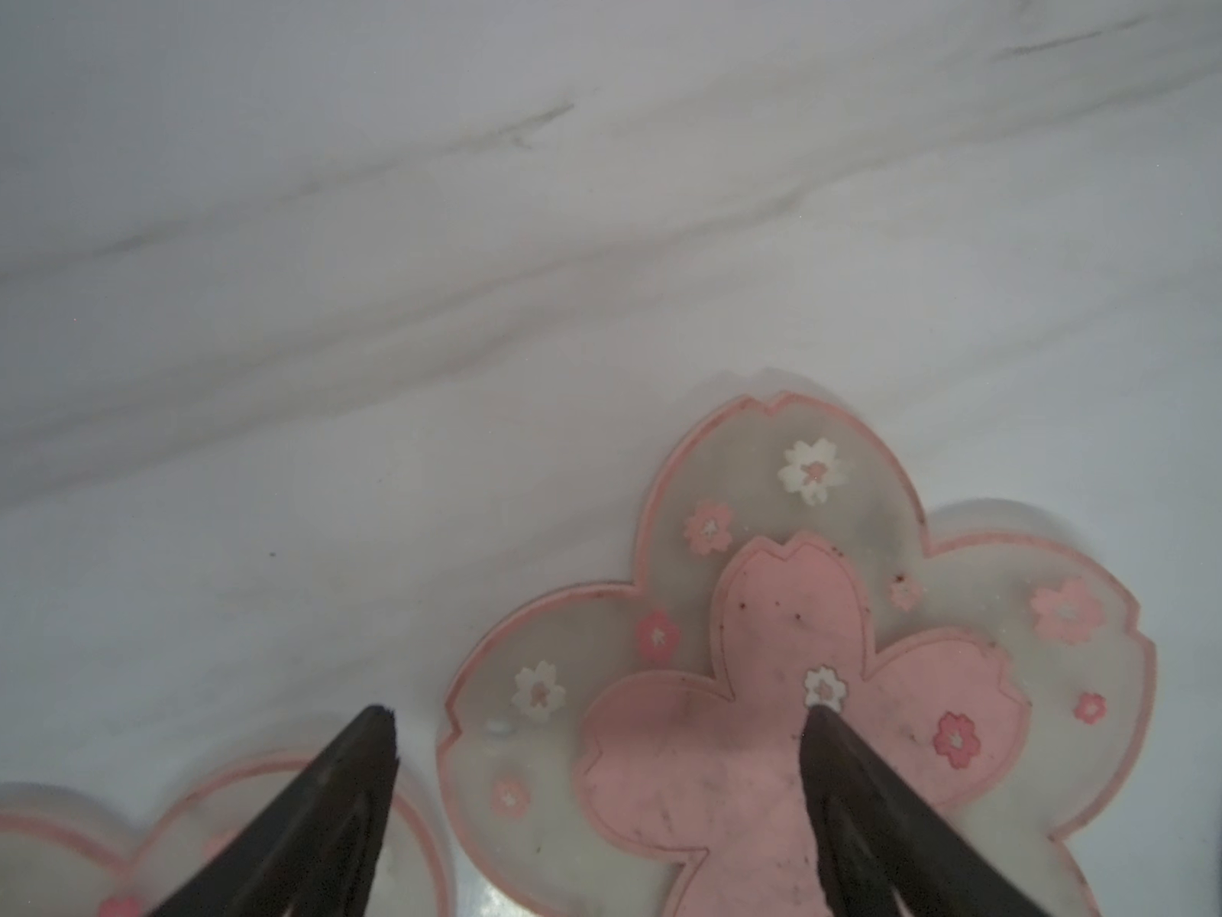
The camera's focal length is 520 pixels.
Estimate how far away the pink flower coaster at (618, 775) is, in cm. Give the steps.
Real size ≈ 15.5 cm
Opposite edges: (470, 655), (1153, 655)
Size in the image = 1153 − 470 = 683 px
Distance = focal length × real size ÷ size in the image = 520 × 15.5 ÷ 683 = 11.8 cm
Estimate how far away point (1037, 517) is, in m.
0.119
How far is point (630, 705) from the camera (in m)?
0.111
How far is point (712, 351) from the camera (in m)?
0.117
